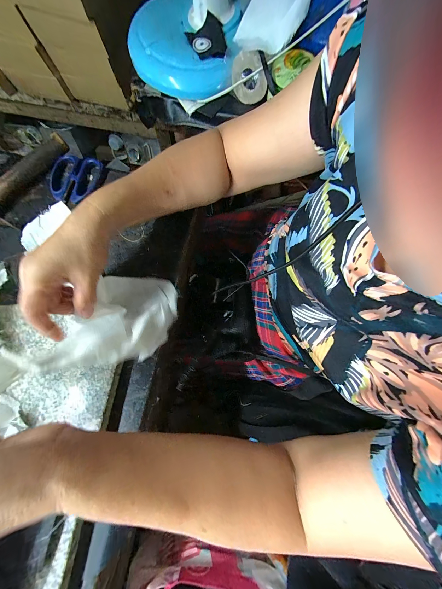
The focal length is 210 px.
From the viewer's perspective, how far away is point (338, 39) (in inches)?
6.58

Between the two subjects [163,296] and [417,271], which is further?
[163,296]

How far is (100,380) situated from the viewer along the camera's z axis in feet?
0.86

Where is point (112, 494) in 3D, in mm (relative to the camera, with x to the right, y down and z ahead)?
(-77, 143, 153)

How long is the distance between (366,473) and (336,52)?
1.076 feet

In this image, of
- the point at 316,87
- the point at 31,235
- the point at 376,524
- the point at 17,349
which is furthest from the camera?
the point at 31,235

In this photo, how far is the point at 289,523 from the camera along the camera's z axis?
0.615 feet

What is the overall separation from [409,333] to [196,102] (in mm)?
620

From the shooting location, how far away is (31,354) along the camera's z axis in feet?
0.89

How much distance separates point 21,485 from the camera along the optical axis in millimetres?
132

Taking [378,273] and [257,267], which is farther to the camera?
[257,267]

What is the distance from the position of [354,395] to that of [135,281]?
0.29 metres

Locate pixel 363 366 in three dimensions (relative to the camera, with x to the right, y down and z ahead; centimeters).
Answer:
(14.1, 7.1, 21.2)

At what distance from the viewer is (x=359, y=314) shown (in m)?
0.20

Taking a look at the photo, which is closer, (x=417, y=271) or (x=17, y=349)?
(x=417, y=271)

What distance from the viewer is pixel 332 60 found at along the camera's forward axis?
0.564 ft

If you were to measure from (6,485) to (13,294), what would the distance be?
276 millimetres

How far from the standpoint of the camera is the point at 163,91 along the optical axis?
50.3cm

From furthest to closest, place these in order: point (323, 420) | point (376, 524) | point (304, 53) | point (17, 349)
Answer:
point (304, 53) > point (323, 420) > point (17, 349) > point (376, 524)

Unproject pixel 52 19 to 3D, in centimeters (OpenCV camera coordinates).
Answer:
(-41.9, -68.4, 53.5)

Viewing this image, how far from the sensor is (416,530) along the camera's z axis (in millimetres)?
133

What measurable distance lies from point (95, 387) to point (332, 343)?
285mm

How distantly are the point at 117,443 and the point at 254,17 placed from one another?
0.72m
